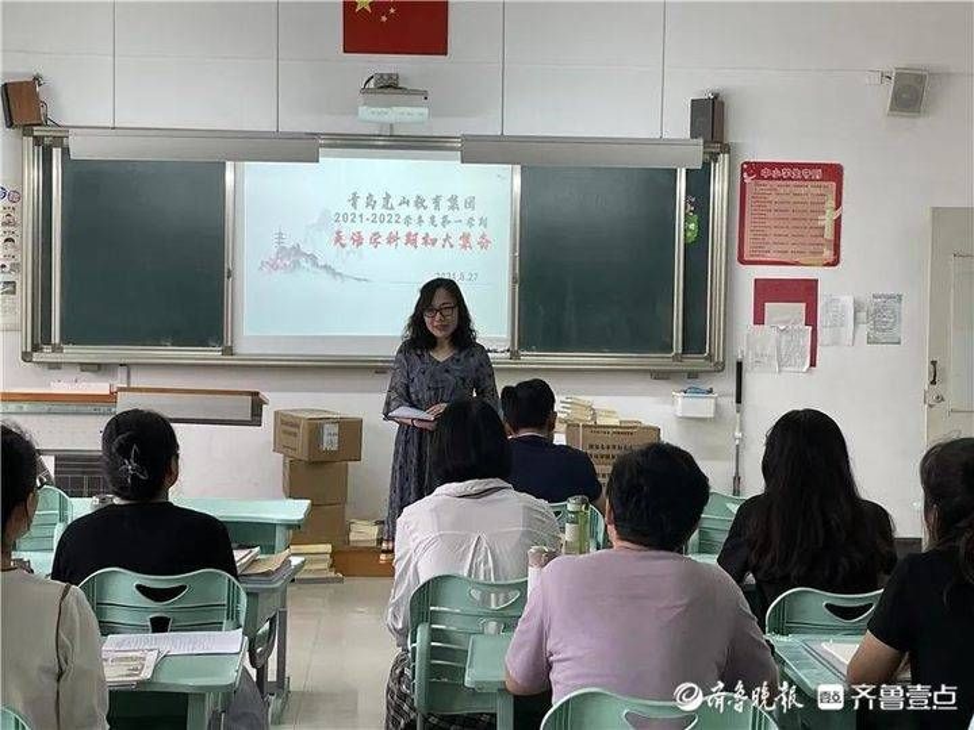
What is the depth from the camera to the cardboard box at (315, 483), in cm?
620.7
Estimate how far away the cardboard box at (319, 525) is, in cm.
624.2
